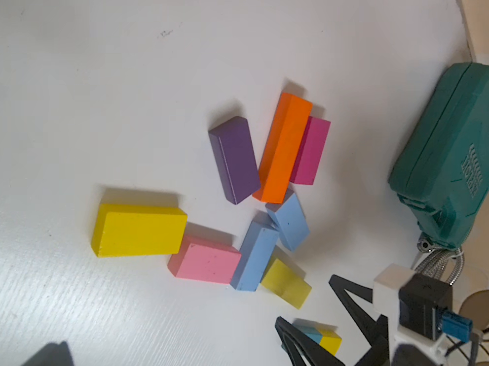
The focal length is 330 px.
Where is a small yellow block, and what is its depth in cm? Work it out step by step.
Pixel: (131, 229)
Endpoints: (95, 230), (183, 234)
Size in pixels = sqrt((183 - 95)^2 + (234 - 230)^2) = 88 px
Real size ≈ 6.1 cm
Distance from the camera = focal length * real size / size in pixels = 330 * 6.1 / 88 = 22.9 cm
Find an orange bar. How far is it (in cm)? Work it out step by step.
Pixel: (293, 110)
Endpoints: (265, 202), (297, 97)
Size in pixels = sqrt((297 - 265)^2 + (202 - 97)^2) = 110 px
Real size ≈ 8.8 cm
Distance from the camera = focal length * real size / size in pixels = 330 * 8.8 / 110 = 26.4 cm
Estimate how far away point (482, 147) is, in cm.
47.0
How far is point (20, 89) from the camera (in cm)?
17.0
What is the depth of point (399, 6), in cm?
34.7
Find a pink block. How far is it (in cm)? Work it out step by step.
Pixel: (207, 260)
Endpoints: (199, 279), (209, 241)
Size in pixels = sqrt((209 - 199)^2 + (279 - 241)^2) = 39 px
Real size ≈ 3.1 cm
Distance from the camera = focal length * real size / size in pixels = 330 * 3.1 / 39 = 26.2 cm
